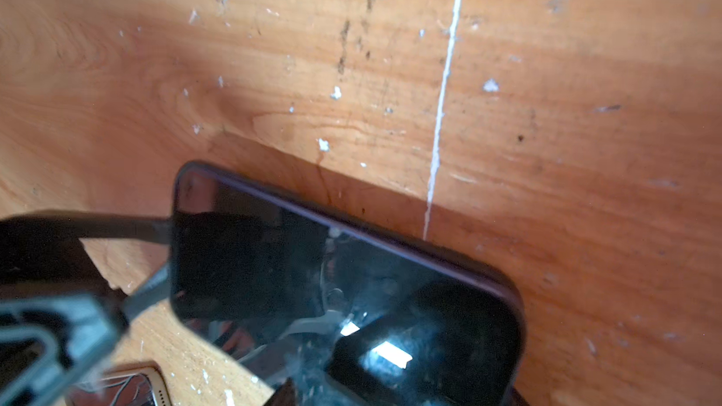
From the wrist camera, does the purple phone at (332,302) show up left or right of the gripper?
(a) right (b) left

b

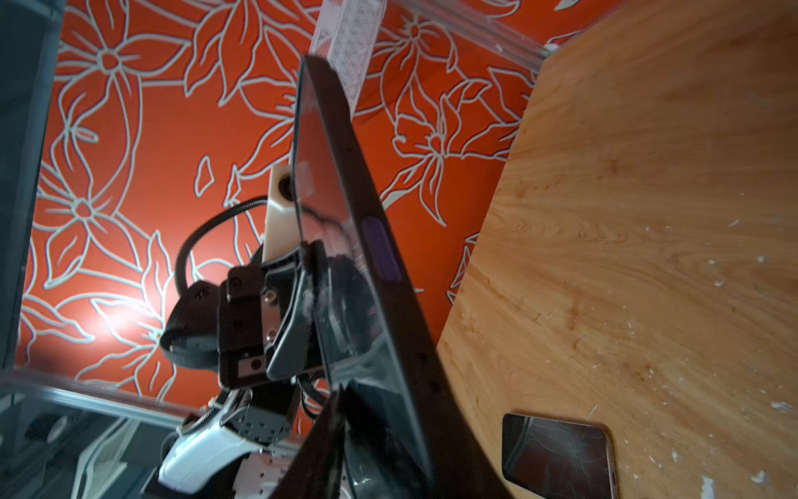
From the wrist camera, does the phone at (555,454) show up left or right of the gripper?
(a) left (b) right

b

